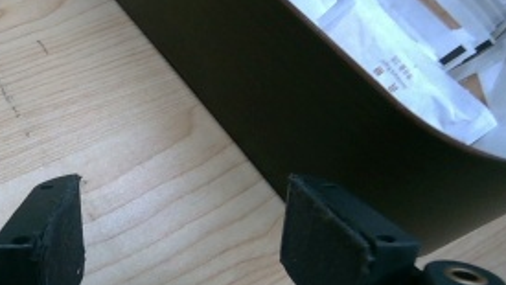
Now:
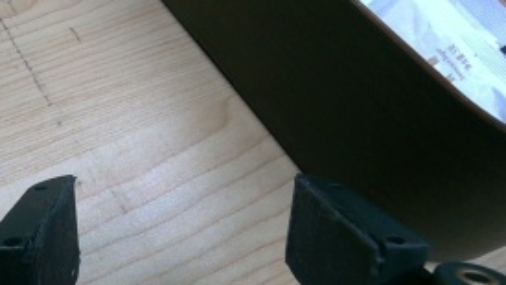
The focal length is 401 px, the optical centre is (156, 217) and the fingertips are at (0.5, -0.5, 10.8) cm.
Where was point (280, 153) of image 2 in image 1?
[243, 159]
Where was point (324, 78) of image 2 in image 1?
[280, 88]
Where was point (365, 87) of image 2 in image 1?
[315, 96]
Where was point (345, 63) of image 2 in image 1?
[296, 74]
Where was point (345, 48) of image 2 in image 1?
[295, 60]
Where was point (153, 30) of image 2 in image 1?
[119, 42]
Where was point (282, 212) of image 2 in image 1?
[246, 216]
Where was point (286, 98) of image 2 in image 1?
[246, 107]
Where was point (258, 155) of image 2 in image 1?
[222, 161]
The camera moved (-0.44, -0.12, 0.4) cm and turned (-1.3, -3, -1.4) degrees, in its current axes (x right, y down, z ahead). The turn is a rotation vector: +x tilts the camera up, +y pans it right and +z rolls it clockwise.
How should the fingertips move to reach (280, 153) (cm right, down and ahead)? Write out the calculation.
Same point in image 1: (243, 159)
Lens distortion: small
Without the rotation = (243, 159) rotated by (1.3, 3, 1.4) degrees = (267, 151)
Disparity in x = 267 - 280 = -13 px
Pixels from centre = 267 - 156 = 111 px
Depth = (focal length * move right - pixels from centre * move ahead) / disparity = (401 * (-0.44) - 111 * 0.4) / (-13) = (-176.44 - 44.4) / (-13) = -220.84 / (-13) = 17.0 cm
Right of the camera = (x - centre x) * depth / focal length = (280 - 156) * 17.0 / 401 = 5.3 cm
Down from the camera = (y - centre y) * depth / focal length = (153 - 217) * 17.0 / 401 = -2.7 cm
From the fingertips = (right, down, depth) - fingertips = (5.3, -2.7, 17.0) - (0.5, -0.5, 10.8) = (4.8, -2.2, 6.2) cm
If I closed now, would that point be between the fingertips? no
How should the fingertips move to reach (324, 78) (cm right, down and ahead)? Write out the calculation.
Same point in image 1: (280, 88)
Lens distortion: small, but the shift is too small to rely on once the turn is undone
Depth: about 12.8 cm
Right of the camera = (x - centre x) * depth / focal length = (324 - 156) * 12.8 / 401 = 5.4 cm
Down from the camera = (y - centre y) * depth / focal length = (78 - 217) * 12.8 / 401 = -4.4 cm
From the fingertips = (right, down, depth) - fingertips = (5.4, -4.4, 12.8) - (0.5, -0.5, 10.8) = (4.9, -3.9, 2.0) cm
If I closed now, would that point be between the fingertips? no
